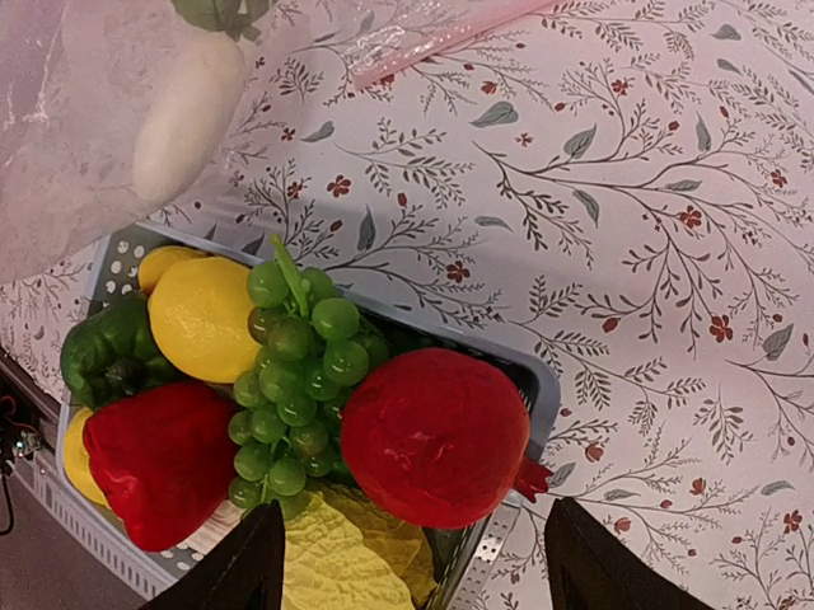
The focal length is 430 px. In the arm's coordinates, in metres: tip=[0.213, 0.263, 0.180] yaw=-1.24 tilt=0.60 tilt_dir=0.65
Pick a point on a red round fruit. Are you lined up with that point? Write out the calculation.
Red round fruit: pixel (436, 422)
Where the gripper would land if it went straight down: (443, 474)
Error right in the image ≈ -0.002 m
Error up in the image ≈ 0.018 m
Image right, in the arm's axes = (cos(yaw), sin(yaw)) = (cos(-1.24), sin(-1.24)) = (0.325, -0.946)
Image up, in the arm's axes = (-sin(yaw), cos(yaw)) = (0.946, 0.325)
Move = error right * image right + error up * image up = -0.002 * (0.325, -0.946) + 0.018 * (0.946, 0.325) = (0.016, 0.008) m
Target = tip + move = (0.213, 0.263) + (0.016, 0.008) = (0.229, 0.271) m
Length of the move = sqrt(0.016^2 + 0.008^2) = 0.018 m
Lined up (within 0.02 m)? 0.018 < 0.02, so yes
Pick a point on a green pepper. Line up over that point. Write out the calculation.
Green pepper: pixel (111, 361)
Where the gripper would land if it went straight down: (443, 474)
Error right in the image ≈ -0.178 m
Error up in the image ≈ 0.038 m
Image right, in the arm's axes = (cos(yaw), sin(yaw)) = (cos(-1.24), sin(-1.24)) = (0.325, -0.946)
Image up, in the arm's axes = (-sin(yaw), cos(yaw)) = (0.946, 0.325)
Move = error right * image right + error up * image up = -0.178 * (0.325, -0.946) + 0.038 * (0.946, 0.325) = (-0.022, 0.181) m
Target = tip + move = (0.213, 0.263) + (-0.022, 0.181) = (0.191, 0.444) m
Length of the move = sqrt((-0.022)^2 + 0.181^2) = 0.182 m
Lined up before moving (within 0.02 m)? 0.182 >= 0.02, so no
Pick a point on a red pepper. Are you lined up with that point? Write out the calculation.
Red pepper: pixel (159, 447)
Where the gripper would land if it went straight down: (443, 474)
Error right in the image ≈ -0.133 m
Error up in the image ≈ -0.002 m
Image right, in the arm's axes = (cos(yaw), sin(yaw)) = (cos(-1.24), sin(-1.24)) = (0.325, -0.946)
Image up, in the arm's axes = (-sin(yaw), cos(yaw)) = (0.946, 0.325)
Move = error right * image right + error up * image up = -0.133 * (0.325, -0.946) + (-0.002) * (0.946, 0.325) = (-0.045, 0.125) m
Target = tip + move = (0.213, 0.263) + (-0.045, 0.125) = (0.168, 0.388) m
Length of the move = sqrt((-0.045)^2 + 0.125^2) = 0.133 m
Lined up (within 0.02 m)? 0.133 >= 0.02, so no
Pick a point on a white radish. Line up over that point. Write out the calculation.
White radish: pixel (191, 115)
Where the gripper would land if it went straight down: (443, 474)
Error right in the image ≈ -0.148 m
Error up in the image ≈ 0.184 m
Image right, in the arm's axes = (cos(yaw), sin(yaw)) = (cos(-1.24), sin(-1.24)) = (0.325, -0.946)
Image up, in the arm's axes = (-sin(yaw), cos(yaw)) = (0.946, 0.325)
Move = error right * image right + error up * image up = -0.148 * (0.325, -0.946) + 0.184 * (0.946, 0.325) = (0.126, 0.200) m
Target = tip + move = (0.213, 0.263) + (0.126, 0.200) = (0.339, 0.463) m
Length of the move = sqrt(0.126^2 + 0.200^2) = 0.236 m
Lined up before moving (within 0.02 m)? 0.236 >= 0.02, so no
